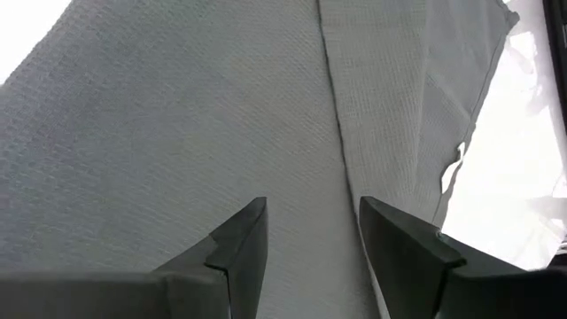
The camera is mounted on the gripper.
Q: Would a move to the left bring the gripper in line with the small white tag near [449, 172]?
A: No
Q: How much must you move, and which ways, to put your fingers on the cloth near [188, 106]?
A: Left by 2.8 inches, up by 1.1 inches, forward by 3.3 inches
Q: Still short of the small white tag near [449, 172] after the jaws advance 12 inches straight ahead?
A: No
